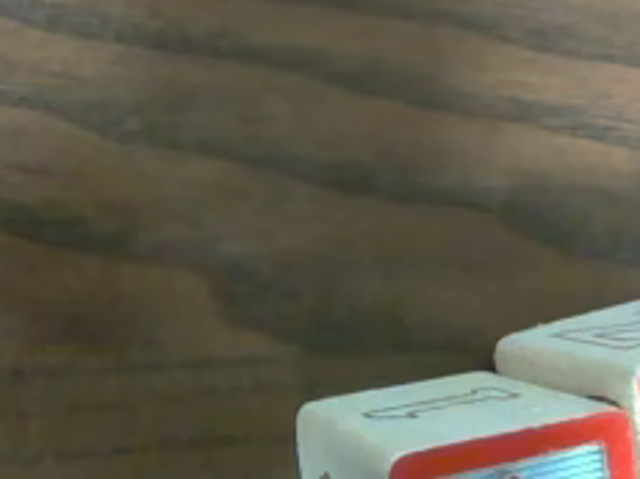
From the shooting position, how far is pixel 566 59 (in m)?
0.135

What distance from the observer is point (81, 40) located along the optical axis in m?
0.110

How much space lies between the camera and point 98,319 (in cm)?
11.1

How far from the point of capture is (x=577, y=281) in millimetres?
135

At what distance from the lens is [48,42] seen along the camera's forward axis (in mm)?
109

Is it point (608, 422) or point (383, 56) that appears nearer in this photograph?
point (608, 422)

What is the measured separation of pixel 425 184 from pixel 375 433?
0.040 metres

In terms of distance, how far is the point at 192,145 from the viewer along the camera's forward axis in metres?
0.115

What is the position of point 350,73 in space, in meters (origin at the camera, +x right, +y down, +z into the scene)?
(0.004, -0.023, 0.123)

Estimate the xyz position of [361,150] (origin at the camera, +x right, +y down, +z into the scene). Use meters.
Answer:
(0.005, -0.012, 0.124)

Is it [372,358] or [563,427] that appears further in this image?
[372,358]

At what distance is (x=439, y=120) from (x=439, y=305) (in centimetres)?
2.6

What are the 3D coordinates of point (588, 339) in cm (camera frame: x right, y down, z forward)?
(3.4, 1.3, 11.9)

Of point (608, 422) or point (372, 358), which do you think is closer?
point (608, 422)

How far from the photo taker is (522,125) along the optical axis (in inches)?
5.20

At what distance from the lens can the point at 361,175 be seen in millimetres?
124

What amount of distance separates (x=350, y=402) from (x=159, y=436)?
0.025 m

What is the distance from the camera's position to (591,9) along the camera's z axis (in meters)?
0.136
